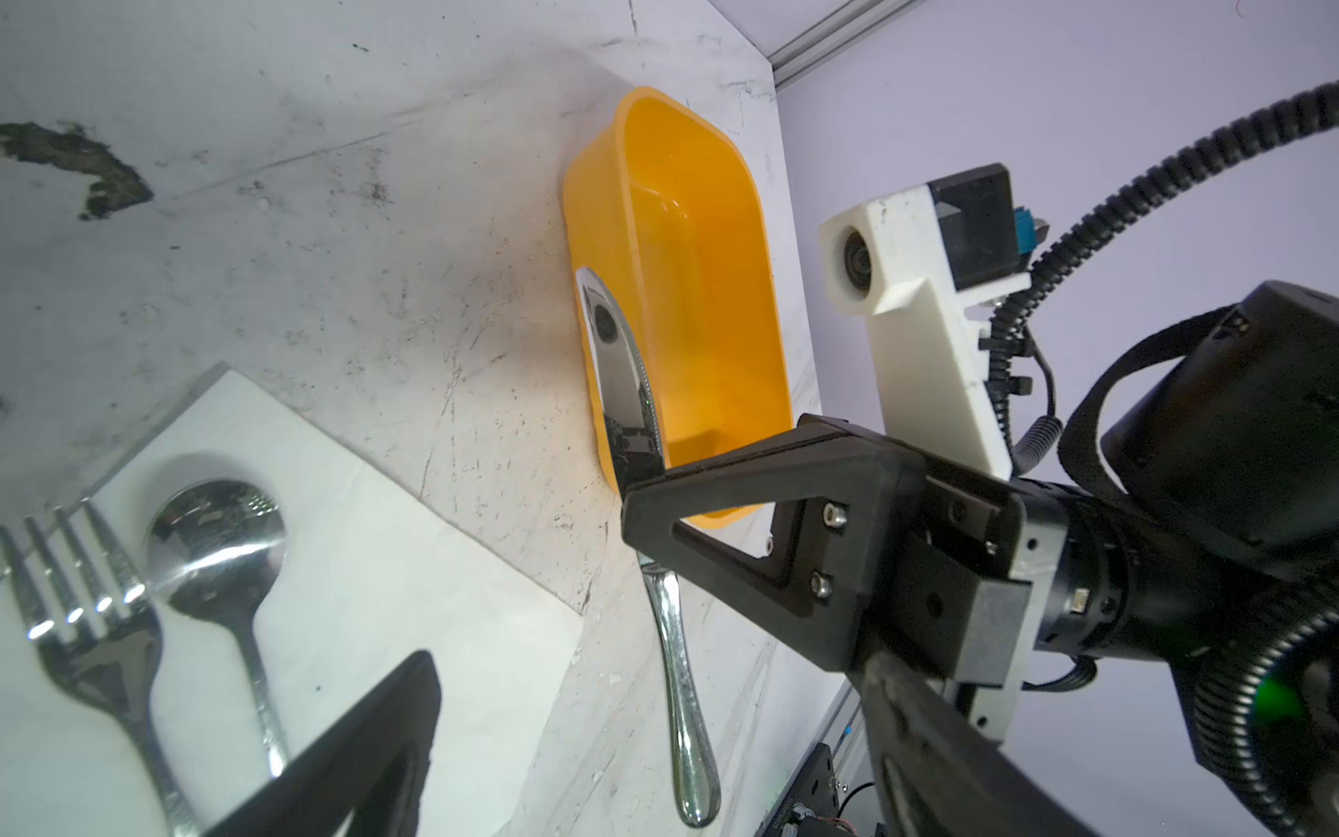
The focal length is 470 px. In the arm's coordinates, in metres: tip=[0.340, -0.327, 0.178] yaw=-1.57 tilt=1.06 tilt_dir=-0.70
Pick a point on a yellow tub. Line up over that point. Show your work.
Yellow tub: pixel (724, 217)
Spot straight below the gripper: (366, 616)
Offset right in the picture ≈ 0.205 m
Offset up in the picture ≈ 0.263 m
Picture right, in the arm's axes = (cos(yaw), sin(yaw)) = (cos(-1.57), sin(-1.57)) = (0.001, -1.000)
Picture up, in the arm's axes = (-sin(yaw), cos(yaw)) = (1.000, 0.001)
Move = offset right × picture right + offset up × picture up = 0.205 × (0.001, -1.000) + 0.263 × (1.000, 0.001) = (0.263, -0.205) m
New position = tip + move = (0.340, -0.327) + (0.263, -0.205) = (0.603, -0.532) m
Length of the move = √(0.263² + (-0.205)²) = 0.333 m
Lined up before the move (within 0.02 m)? 0.333 ≥ 0.02, so no
